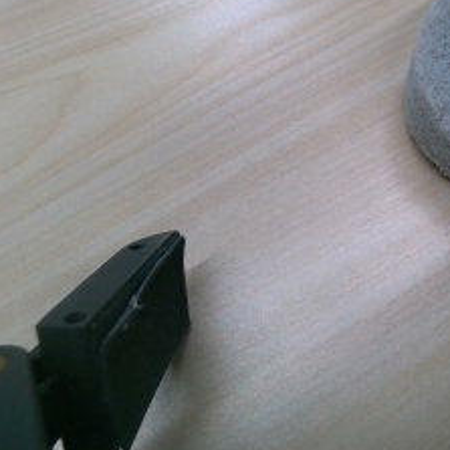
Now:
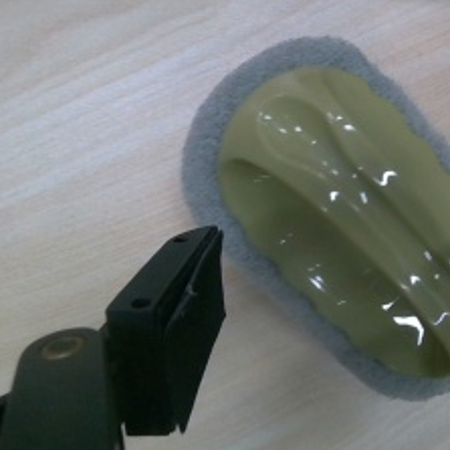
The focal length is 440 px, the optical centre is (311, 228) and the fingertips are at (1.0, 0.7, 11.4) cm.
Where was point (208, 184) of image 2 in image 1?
out of view
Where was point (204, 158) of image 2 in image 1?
[449, 54]
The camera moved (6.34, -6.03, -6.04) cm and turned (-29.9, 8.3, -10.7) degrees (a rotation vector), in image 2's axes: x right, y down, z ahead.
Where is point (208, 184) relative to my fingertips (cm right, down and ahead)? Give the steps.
In image 1: out of view, so can't triangulate
Depth by eye ≈ 13.9 cm
Right of the camera = (x − centre x) × depth / focal length = (208 − 311) × 13.9 / 440 = -3.3 cm
Down from the camera = (y − centre y) × depth / focal length = (184 − 228) × 13.9 / 440 = -1.4 cm
Offset = (right, down, depth) − fingertips = (-3.3, -1.4, 13.9) − (1.0, 0.7, 11.4) = (-4.3, -2.1, 2.5) cm
Would the fingertips close on that exact spot? no
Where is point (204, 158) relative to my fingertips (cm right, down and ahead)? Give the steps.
In image 1: (449, 54)
Lens distortion: small
Corrected for the turn = (449, 54) rotated by (29.9, -8.3, 10.7) degrees = (493, -257)
Shift in y = -257 − 158 = -415 px
Pixels from centre = -257 − 228 = -485 px
Depth = (focal length × move down − pixels from centre × move ahead) / shift = (440 × (-6.03) − (-485) × (-6.04)) / (-415) = (-2653.2 − 2929.4) / (-415) = -5582.6 / (-415) = 13.5 cm
Right of the camera = (x − centre x) × depth / focal length = (204 − 311) × 13.5 / 440 = -3.3 cm
Down from the camera = (y − centre y) × depth / focal length = (158 − 228) × 13.5 / 440 = -2.1 cm
Offset = (right, down, depth) − fingertips = (-3.3, -2.1, 13.5) − (1.0, 0.7, 11.4) = (-4.3, -2.8, 2.1) cm
Would the fingertips close on that exact spot? no
